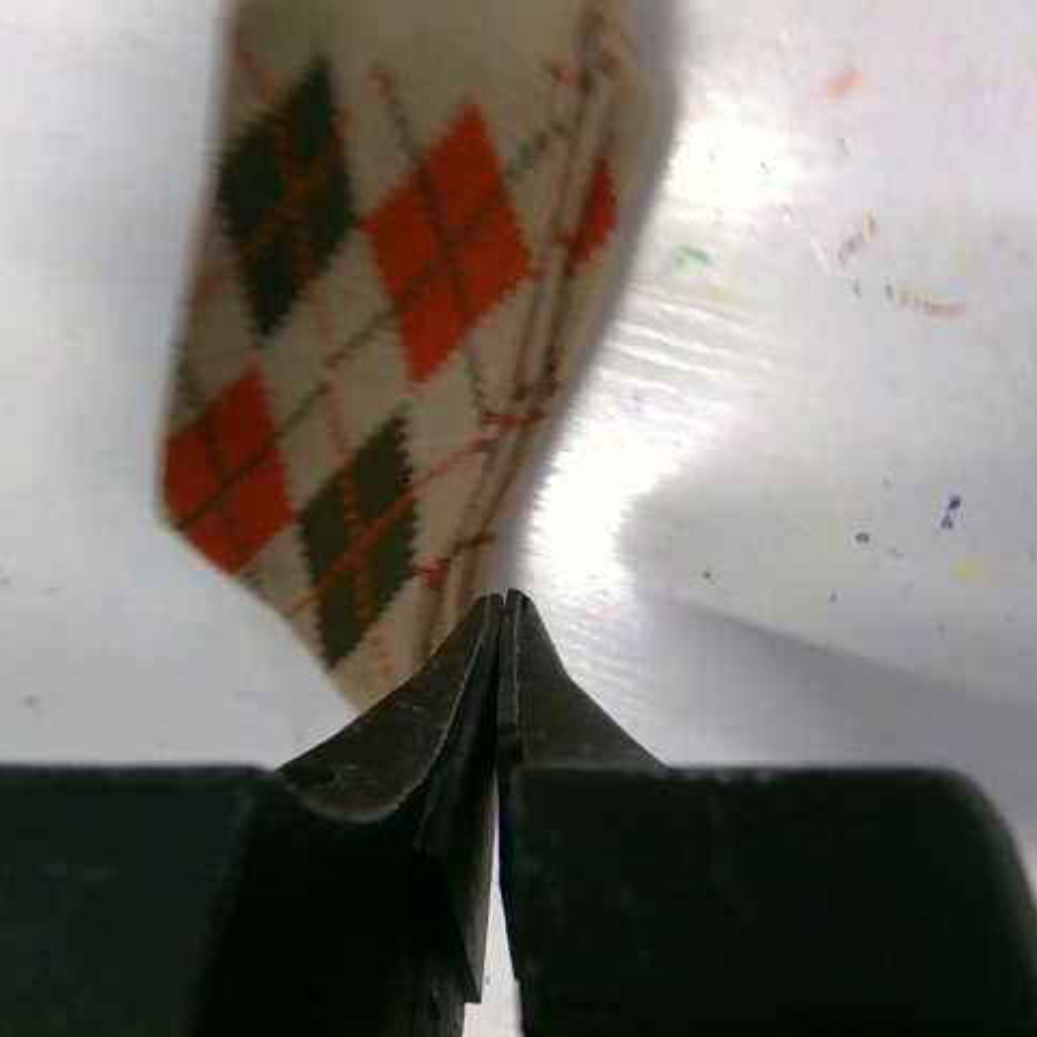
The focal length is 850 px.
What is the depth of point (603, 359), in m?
0.174
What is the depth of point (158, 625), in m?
0.237
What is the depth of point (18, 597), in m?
0.258
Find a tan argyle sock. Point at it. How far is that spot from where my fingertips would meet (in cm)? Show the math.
Where the fingertips would meet: at (503, 619), depth ≈ 14.9 cm
Tan argyle sock: at (426, 163), depth ≈ 15.4 cm
Ahead = object depth − fingertip depth = 15.4 − 14.9 = 0.5 cm
Right of the fingertips ≈ -1.4 cm
Down from the fingertips ≈ -8.2 cm
Distance = √(ahead² + right² + down²) = √(0.5² + (-1.4)² + (-8.2)²) = 8.3 cm
